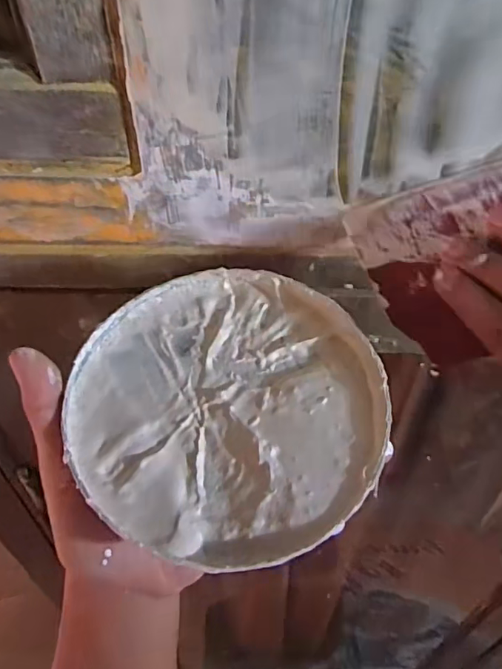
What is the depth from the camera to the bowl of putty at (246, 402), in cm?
25.4
